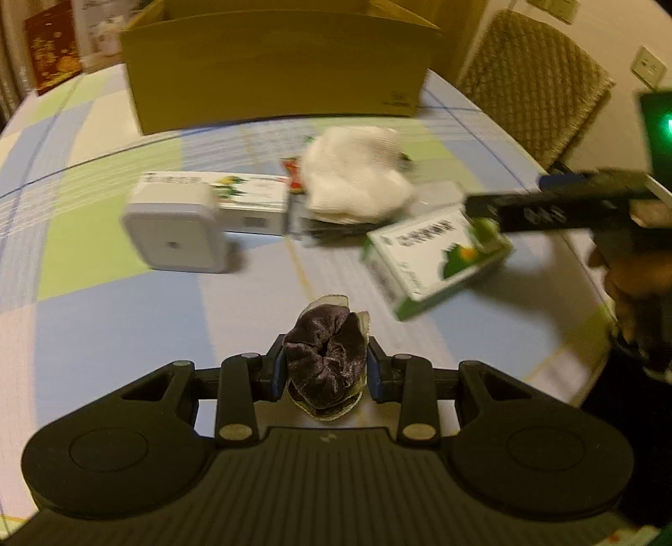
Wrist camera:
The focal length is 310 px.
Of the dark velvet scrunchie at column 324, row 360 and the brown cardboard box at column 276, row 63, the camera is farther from the brown cardboard box.
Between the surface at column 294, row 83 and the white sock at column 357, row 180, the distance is 16.1 centimetres.
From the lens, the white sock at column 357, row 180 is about 21.2 centimetres away.
